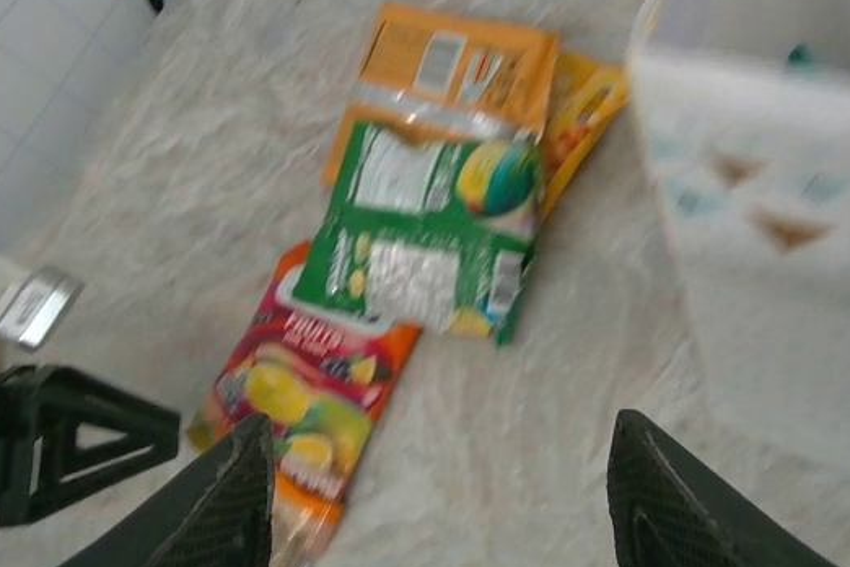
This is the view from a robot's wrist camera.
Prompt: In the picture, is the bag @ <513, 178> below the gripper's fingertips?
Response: No.

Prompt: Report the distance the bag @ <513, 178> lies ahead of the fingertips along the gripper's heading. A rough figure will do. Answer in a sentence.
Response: Ignoring sideways offset, the bag @ <513, 178> is ahead of the fingertips along the approach axis by 0.29 m.

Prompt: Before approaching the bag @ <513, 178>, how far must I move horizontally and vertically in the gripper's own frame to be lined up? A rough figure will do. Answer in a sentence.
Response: The alignment correction needed for the bag @ <513, 178> in the gripper's own frame is 0.05 m to the right and 0.08 m down.

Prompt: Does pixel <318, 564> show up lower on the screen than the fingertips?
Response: Yes.

